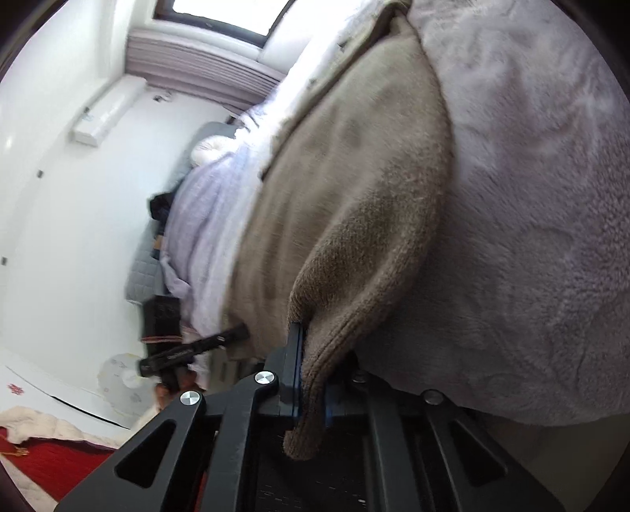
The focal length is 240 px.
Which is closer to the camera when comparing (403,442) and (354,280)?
(403,442)

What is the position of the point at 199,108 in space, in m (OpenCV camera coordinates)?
(-1.195, -1.763, 2.033)

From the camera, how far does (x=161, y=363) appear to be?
0.250m

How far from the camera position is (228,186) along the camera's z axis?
48.34 inches

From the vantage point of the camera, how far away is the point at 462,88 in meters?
0.070

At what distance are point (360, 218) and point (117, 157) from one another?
2428mm

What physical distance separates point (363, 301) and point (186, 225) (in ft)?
4.361

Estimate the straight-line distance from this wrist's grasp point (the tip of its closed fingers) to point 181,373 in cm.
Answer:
26.5

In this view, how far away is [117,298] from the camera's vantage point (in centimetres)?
133.9

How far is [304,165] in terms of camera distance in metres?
0.206

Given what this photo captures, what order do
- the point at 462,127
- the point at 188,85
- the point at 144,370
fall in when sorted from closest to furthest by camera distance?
the point at 462,127 < the point at 144,370 < the point at 188,85

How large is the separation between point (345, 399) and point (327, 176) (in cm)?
13.0

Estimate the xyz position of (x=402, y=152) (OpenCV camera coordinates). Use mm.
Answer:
(36, -45, 80)

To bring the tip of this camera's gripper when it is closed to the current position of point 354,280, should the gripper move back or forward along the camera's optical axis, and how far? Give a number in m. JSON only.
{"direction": "back", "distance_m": 0.040}

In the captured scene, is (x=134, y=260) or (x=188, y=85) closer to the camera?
(x=134, y=260)

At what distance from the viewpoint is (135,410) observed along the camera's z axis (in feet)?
3.138

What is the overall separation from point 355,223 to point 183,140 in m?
2.492

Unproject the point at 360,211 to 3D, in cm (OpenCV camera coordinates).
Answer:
(2.0, -2.2, 8.9)

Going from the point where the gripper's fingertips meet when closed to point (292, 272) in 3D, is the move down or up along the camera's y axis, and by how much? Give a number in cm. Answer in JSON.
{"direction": "up", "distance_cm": 3.4}

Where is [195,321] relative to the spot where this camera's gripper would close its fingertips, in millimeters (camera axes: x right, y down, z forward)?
(-523, 203, 899)

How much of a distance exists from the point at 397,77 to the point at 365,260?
0.111 metres

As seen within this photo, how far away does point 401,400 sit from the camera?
6.5cm

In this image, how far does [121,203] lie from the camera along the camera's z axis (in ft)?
4.856

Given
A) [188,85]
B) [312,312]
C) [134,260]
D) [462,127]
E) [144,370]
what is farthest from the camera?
[188,85]

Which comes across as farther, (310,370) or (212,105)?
(212,105)

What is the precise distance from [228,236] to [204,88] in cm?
230.8

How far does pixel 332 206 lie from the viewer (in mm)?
134
